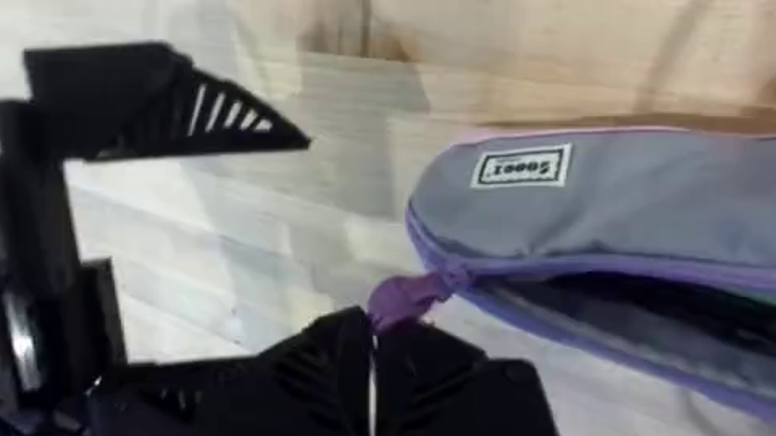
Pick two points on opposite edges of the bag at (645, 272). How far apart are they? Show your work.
Actual size ≈ 8.9 cm
Opposite edges: (624, 362), (680, 129)
Size in the image = √((680 - 624)² + (362 - 129)²) = 240 px
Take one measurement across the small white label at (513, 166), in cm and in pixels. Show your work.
Actual size ≈ 3.8 cm
Opposite edges: (476, 167), (568, 165)
Size in the image = √((568 - 476)² + (167 - 165)²) = 92 px
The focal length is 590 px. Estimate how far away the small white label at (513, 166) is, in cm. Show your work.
Distance = focal length × actual size / size in the image = 590 × 3.8 / 92 = 24.4 cm
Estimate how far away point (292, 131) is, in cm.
24.3
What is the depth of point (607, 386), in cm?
31.4
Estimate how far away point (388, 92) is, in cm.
32.9
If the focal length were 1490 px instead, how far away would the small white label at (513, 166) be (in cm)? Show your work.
Distance = focal length × actual size / size in the image = 1490 × 3.8 / 92 = 61.5 cm
